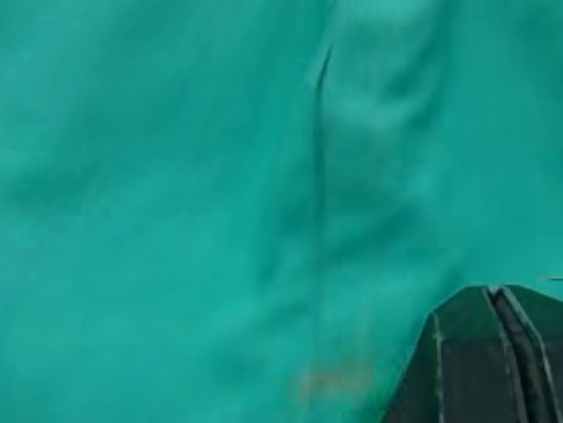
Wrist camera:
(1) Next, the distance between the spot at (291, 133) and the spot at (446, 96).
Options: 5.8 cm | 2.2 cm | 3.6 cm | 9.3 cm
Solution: 2.2 cm
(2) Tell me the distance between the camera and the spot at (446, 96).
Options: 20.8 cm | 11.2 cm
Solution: 11.2 cm
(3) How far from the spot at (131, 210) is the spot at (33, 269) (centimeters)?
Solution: 1.4 cm.
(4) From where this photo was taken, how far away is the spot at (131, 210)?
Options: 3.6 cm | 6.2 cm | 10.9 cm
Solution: 10.9 cm
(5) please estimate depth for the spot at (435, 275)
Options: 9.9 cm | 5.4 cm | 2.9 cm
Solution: 9.9 cm
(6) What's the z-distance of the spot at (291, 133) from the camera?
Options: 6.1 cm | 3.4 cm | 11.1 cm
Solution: 11.1 cm
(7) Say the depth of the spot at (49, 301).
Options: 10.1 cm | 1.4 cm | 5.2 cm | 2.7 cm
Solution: 10.1 cm
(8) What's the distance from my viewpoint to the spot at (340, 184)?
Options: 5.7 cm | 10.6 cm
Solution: 10.6 cm
